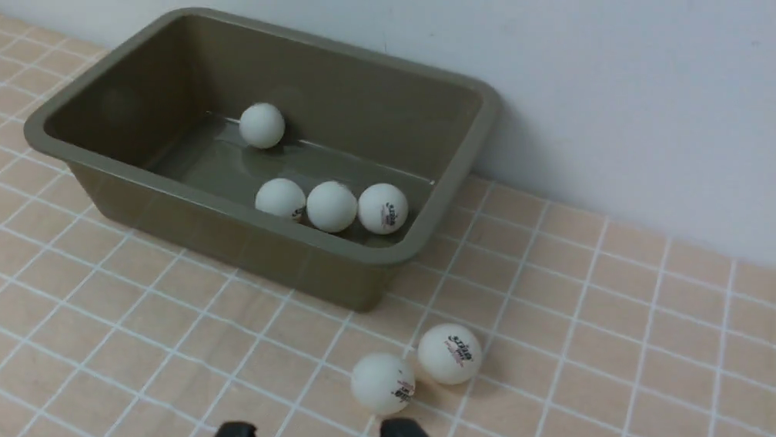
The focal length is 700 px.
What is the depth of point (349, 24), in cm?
59.1
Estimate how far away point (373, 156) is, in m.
0.63
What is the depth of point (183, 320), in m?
0.50
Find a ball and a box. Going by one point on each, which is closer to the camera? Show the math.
Ball: at (449, 349), depth ~ 44.0 cm
Box: at (391, 118), depth ~ 59.4 cm
Comparison: 44.0 < 59.4
Closer to the camera: ball
